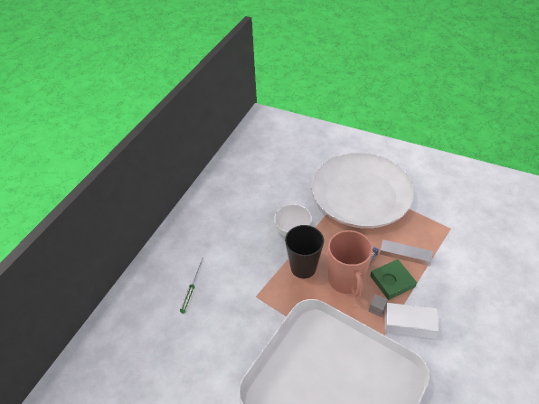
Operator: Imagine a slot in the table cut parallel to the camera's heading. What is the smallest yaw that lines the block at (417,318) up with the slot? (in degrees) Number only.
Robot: 79
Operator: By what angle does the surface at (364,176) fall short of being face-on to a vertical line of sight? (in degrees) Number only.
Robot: 0
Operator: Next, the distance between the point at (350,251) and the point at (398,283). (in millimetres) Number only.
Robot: 125
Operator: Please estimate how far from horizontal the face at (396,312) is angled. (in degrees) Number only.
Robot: 0
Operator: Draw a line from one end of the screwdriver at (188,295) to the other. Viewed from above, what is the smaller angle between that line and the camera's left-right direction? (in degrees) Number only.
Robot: 78
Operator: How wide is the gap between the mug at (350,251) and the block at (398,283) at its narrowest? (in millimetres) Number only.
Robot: 16
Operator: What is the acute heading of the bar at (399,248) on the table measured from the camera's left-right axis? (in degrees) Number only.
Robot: 18
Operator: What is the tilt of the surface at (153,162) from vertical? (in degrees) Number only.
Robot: 0
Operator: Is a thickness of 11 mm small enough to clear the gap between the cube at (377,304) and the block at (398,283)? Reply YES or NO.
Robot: YES
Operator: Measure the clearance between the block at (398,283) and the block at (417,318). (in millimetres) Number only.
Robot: 27
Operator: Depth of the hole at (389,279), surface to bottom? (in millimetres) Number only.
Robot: 8
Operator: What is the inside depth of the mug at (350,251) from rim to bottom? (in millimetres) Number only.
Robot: 112
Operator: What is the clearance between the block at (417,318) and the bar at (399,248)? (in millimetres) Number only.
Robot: 131
